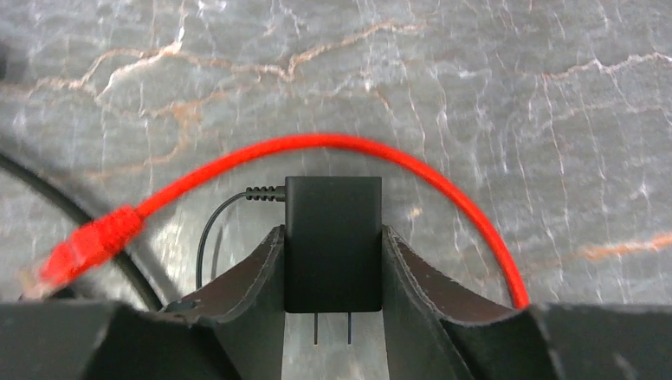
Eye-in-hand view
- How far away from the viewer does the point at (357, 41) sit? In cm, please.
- approx. 16.1 centimeters
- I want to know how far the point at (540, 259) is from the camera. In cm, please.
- approx. 16.7 centimeters
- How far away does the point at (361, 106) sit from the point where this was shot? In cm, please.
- approx. 16.1 centimeters
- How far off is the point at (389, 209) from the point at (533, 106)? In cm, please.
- approx. 8.0 centimeters
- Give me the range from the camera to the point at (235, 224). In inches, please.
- approx. 6.2 inches
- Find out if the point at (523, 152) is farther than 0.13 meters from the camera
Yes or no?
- yes
